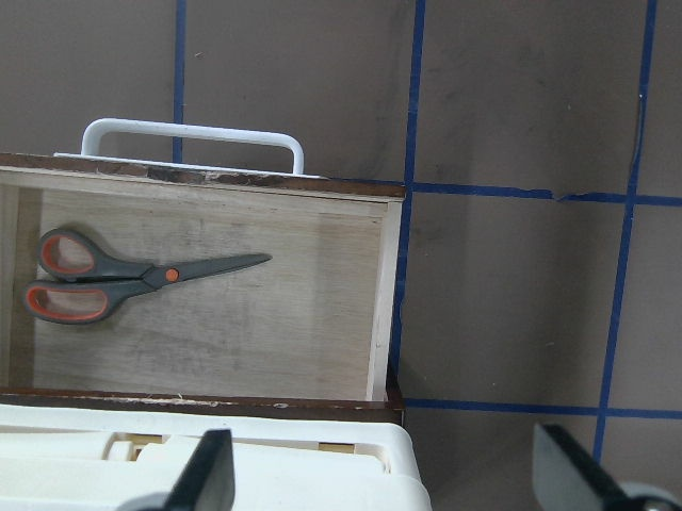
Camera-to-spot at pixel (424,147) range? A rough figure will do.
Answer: 51 centimetres
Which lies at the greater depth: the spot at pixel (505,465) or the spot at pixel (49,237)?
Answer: the spot at pixel (505,465)
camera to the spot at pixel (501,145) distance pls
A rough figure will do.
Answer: 51 centimetres
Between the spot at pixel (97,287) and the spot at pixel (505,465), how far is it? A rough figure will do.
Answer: 46 centimetres
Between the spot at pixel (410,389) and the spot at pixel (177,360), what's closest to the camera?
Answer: the spot at pixel (177,360)
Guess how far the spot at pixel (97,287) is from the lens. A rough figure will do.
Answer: 40 centimetres
